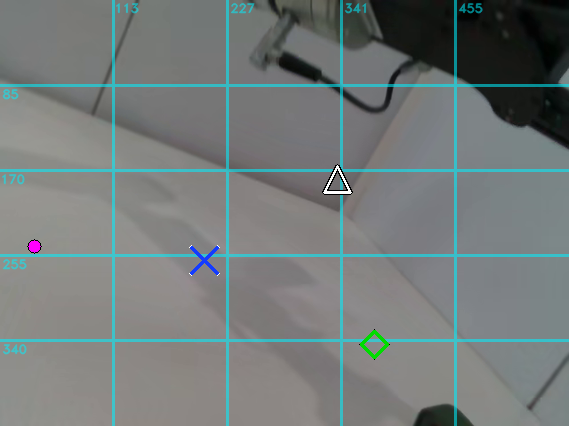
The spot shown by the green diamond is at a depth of 38.9 centimeters.
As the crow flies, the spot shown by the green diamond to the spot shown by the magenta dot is 23.4 centimeters.
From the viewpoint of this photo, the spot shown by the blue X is 36.4 centimeters away.
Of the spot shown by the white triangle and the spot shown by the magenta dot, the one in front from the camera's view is the spot shown by the magenta dot.
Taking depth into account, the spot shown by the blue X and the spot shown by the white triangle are 32.7 centimeters apart.
